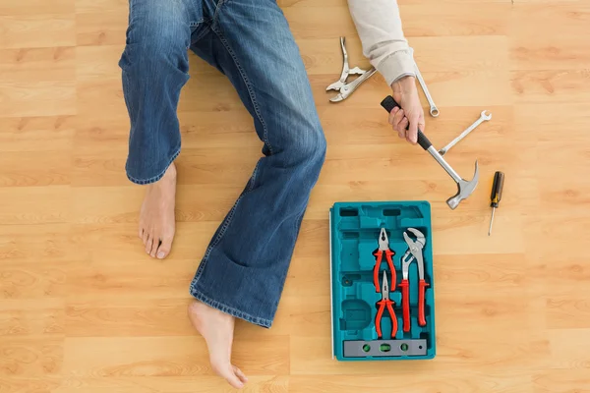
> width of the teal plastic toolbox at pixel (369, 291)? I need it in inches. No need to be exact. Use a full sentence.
For the teal plastic toolbox at pixel (369, 291), the width is 10 in.
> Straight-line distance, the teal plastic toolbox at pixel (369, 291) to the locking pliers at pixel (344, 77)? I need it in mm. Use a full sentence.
The segment joining the teal plastic toolbox at pixel (369, 291) and the locking pliers at pixel (344, 77) has a length of 545 mm.
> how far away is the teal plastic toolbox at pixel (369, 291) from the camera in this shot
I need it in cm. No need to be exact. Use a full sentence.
From where the picture was taken, the teal plastic toolbox at pixel (369, 291) is about 199 cm away.
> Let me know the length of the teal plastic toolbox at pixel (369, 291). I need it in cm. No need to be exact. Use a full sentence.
In real life, the teal plastic toolbox at pixel (369, 291) is about 38 cm long.
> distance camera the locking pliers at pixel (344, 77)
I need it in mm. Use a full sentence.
The depth of the locking pliers at pixel (344, 77) is 2124 mm.
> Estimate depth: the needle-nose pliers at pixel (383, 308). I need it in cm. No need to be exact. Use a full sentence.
The range from the camera to the needle-nose pliers at pixel (383, 308) is 198 cm.
